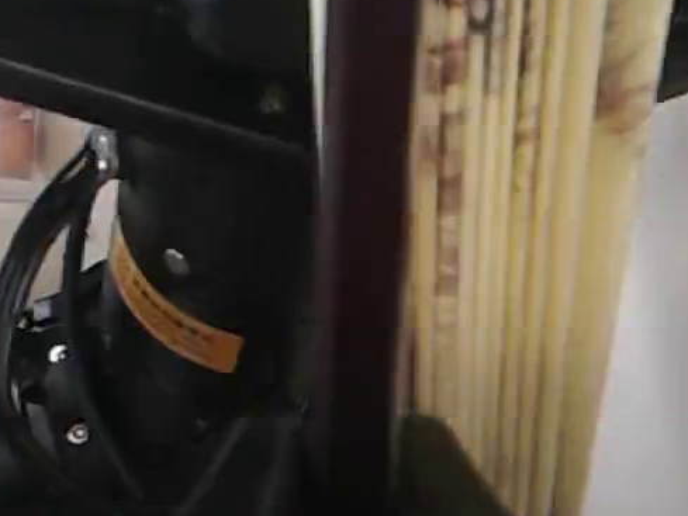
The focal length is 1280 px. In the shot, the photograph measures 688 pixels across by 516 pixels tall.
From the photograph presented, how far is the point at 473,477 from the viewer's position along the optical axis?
0.340 ft

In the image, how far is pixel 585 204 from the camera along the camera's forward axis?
11.8cm

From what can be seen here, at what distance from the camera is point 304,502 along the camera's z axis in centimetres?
10.0

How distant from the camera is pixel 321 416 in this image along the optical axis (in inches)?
4.17

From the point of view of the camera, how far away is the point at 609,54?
111 mm

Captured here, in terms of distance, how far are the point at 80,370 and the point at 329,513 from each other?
160 mm

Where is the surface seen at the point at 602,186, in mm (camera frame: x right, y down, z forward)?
(24, -7, 117)

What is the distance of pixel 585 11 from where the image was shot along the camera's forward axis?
109mm

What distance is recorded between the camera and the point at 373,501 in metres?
0.099

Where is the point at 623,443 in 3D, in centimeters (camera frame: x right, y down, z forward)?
(7.0, 4.6, 32.4)

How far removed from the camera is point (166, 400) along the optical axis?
239 mm

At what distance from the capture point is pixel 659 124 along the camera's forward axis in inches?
12.26

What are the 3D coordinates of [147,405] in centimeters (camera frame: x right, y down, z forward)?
(-3.7, 2.8, 24.2)
